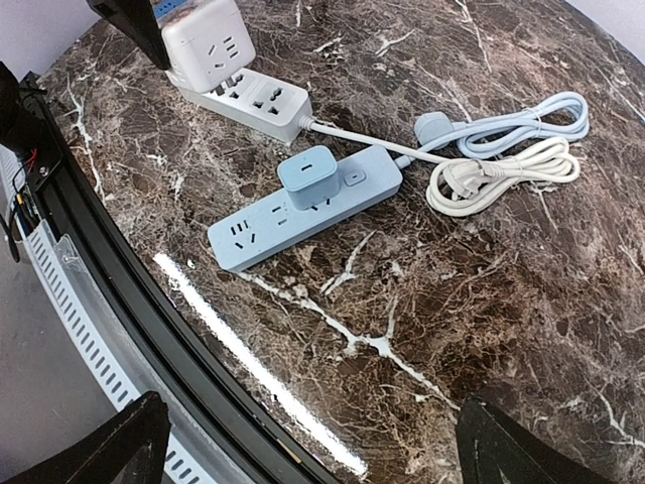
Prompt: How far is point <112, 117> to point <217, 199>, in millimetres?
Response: 212mm

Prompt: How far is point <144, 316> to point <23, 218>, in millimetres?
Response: 265mm

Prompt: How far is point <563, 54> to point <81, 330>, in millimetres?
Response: 683mm

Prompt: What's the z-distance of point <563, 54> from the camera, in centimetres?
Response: 33.1cm

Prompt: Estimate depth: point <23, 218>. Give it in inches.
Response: 14.3in

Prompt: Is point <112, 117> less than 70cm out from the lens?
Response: Yes

